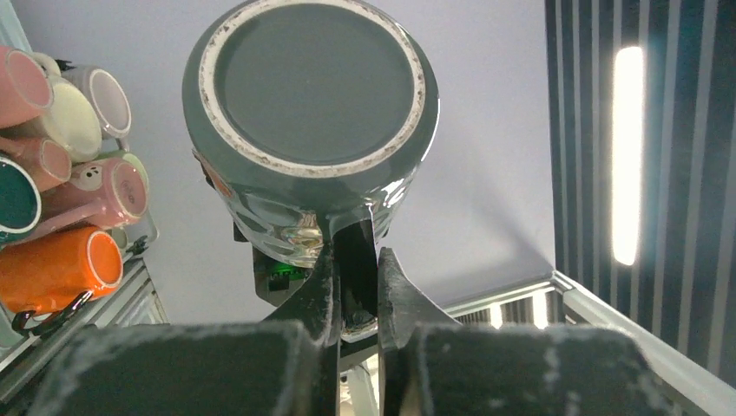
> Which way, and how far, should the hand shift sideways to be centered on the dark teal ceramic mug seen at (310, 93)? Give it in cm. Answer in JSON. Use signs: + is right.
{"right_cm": -1.7}
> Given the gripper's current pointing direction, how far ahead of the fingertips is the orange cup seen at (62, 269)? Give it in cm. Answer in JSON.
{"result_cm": 12.0}
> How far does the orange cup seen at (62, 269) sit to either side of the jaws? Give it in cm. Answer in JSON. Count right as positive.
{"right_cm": -32.4}
